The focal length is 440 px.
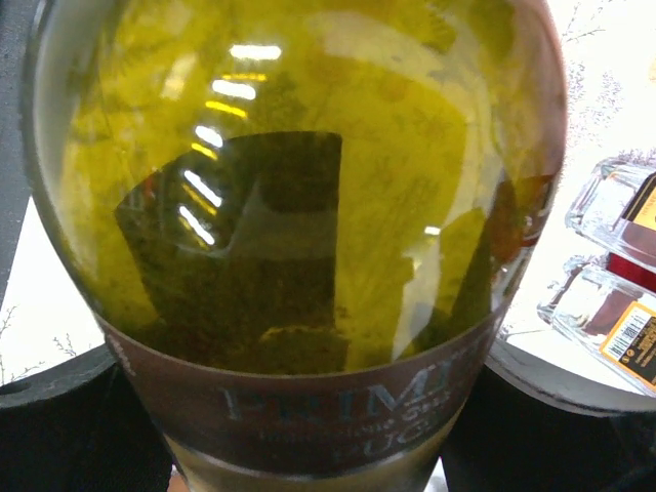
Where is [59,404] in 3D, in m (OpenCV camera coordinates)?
(-0.038, 0.023, 0.061)

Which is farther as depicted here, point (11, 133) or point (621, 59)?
point (621, 59)

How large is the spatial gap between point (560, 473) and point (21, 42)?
23.9cm

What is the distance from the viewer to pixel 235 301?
0.04 meters

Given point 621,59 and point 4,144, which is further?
point 621,59

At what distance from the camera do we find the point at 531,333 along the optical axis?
0.39m

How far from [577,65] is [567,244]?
14.1cm

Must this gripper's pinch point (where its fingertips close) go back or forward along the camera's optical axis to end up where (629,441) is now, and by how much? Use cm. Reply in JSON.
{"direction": "back", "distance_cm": 9.9}

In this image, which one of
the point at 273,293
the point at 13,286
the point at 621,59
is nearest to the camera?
the point at 273,293

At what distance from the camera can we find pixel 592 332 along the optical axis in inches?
13.46

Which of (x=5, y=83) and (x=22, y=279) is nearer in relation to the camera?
(x=5, y=83)

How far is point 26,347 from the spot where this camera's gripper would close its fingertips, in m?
0.19

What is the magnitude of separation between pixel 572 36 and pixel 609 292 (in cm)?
18.7

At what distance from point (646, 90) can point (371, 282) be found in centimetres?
38.5

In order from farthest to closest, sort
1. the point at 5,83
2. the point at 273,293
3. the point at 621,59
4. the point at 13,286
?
the point at 621,59 → the point at 13,286 → the point at 5,83 → the point at 273,293

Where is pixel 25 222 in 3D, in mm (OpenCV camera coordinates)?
(-150, -11, 212)

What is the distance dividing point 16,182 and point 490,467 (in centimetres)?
22.9

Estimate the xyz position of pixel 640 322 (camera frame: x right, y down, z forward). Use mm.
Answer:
(218, 54, 315)

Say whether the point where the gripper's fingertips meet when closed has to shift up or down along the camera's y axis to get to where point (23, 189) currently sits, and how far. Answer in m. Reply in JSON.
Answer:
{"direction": "up", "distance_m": 0.048}

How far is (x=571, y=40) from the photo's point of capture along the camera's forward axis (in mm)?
287

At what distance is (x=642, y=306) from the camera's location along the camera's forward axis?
0.32m

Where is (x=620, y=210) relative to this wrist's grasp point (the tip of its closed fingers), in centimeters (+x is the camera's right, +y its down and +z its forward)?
(21.1, -4.5, 16.7)

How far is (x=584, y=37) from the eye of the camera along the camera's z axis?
0.29 m

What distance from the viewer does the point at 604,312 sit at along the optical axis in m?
0.34

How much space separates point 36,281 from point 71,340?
0.04 meters

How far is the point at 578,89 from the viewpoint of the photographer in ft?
1.00

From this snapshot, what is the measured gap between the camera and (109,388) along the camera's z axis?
7.6cm
